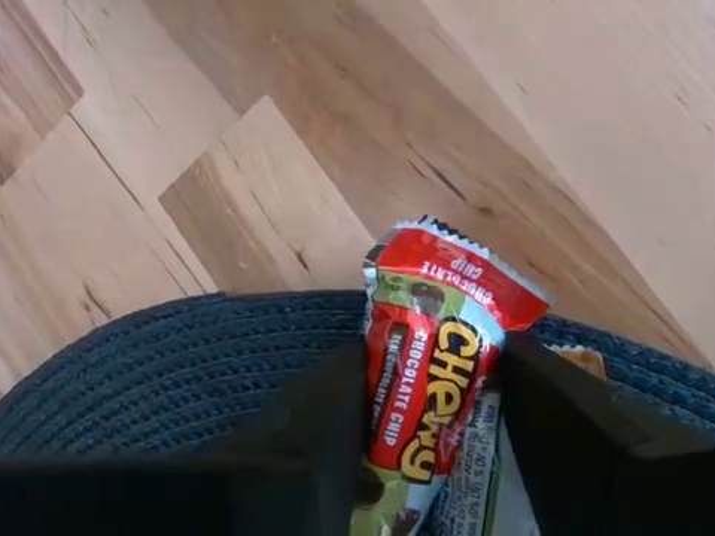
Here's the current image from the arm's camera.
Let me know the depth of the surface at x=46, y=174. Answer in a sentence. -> The range from the camera to the surface at x=46, y=174 is 5.9 inches.
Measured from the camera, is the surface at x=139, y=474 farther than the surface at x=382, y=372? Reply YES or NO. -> NO
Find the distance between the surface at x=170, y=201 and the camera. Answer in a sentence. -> The distance from the camera to the surface at x=170, y=201 is 5.4 inches.
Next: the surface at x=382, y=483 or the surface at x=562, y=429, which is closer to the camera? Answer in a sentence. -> Depth-wise, of the surface at x=382, y=483 and the surface at x=562, y=429, the nearer is the surface at x=562, y=429.
